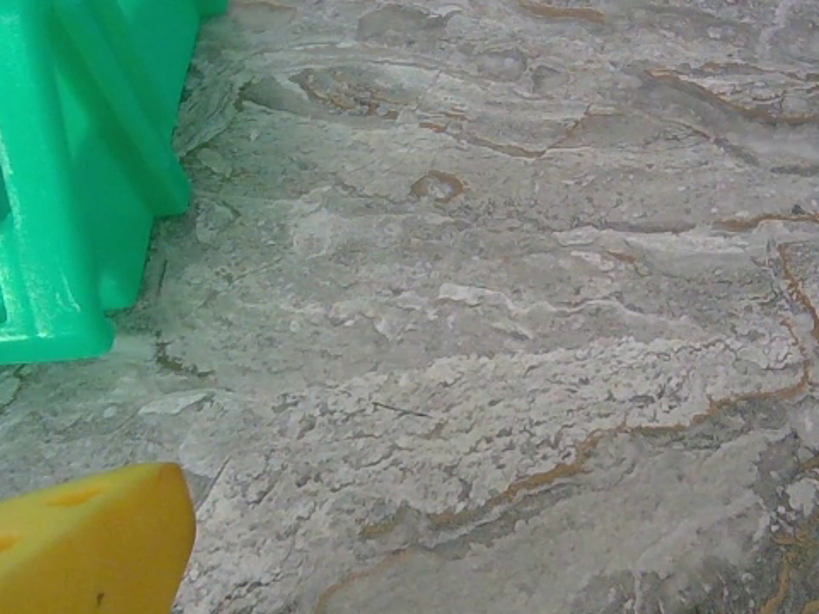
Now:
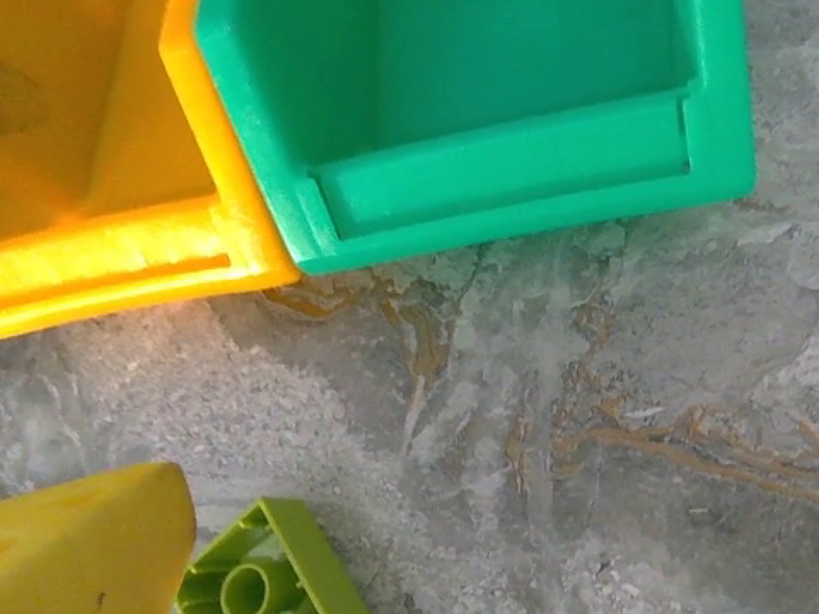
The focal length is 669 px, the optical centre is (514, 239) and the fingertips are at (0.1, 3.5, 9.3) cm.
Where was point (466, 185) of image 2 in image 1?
out of view
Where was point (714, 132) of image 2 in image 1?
[32, 275]
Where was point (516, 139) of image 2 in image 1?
out of view
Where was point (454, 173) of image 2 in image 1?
out of view
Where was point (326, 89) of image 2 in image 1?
out of view
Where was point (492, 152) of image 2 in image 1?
out of view
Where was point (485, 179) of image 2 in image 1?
out of view
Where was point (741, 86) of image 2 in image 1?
[60, 227]
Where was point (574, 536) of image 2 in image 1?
out of view
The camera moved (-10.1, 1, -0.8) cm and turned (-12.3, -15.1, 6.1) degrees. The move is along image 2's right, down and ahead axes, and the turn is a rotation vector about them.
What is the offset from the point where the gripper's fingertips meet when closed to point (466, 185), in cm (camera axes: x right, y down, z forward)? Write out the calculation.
Match in image 1: out of view, so can't triangulate
Depth: about 16.6 cm
Right of the camera = (x - centre x) * depth / focal length = (466 - 514) * 16.6 / 669 = -1.2 cm
Down from the camera = (y - centre y) * depth / focal length = (185 - 239) * 16.6 / 669 = -1.3 cm
From the fingertips = (right, down, depth) - fingertips = (-1.2, -1.3, 16.6) - (0.1, 3.5, 9.3) = (-1.3, -4.8, 7.3) cm
Would the fingertips close on that exact spot? no
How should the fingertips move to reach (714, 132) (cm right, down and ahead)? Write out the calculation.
Match in image 1: (32, 275)
Lens distortion: small
Without the rotation = (32, 275) rotated by (12.3, 15.1, -6.1) degrees = (259, 171)
Disparity in x = 259 - 714 = -455 px
Pixels from centre = 259 - 514 = -255 px
Depth = (focal length * move right - pixels from centre * move ahead) / disparity = (669 * (-10.1) - (-255) * (-0.8)) / (-455) = (-6756.9 - 204) / (-455) = -6960.9 / (-455) = 15.3 cm
Right of the camera = (x - centre x) * depth / focal length = (714 - 514) * 15.3 / 669 = 4.6 cm
Down from the camera = (y - centre y) * depth / focal length = (132 - 239) * 15.3 / 669 = -2.4 cm
From the fingertips = (right, down, depth) - fingertips = (4.6, -2.4, 15.3) - (0.1, 3.5, 9.3) = (4.5, -5.9, 6.0) cm
Would the fingertips close on that exact spot? no
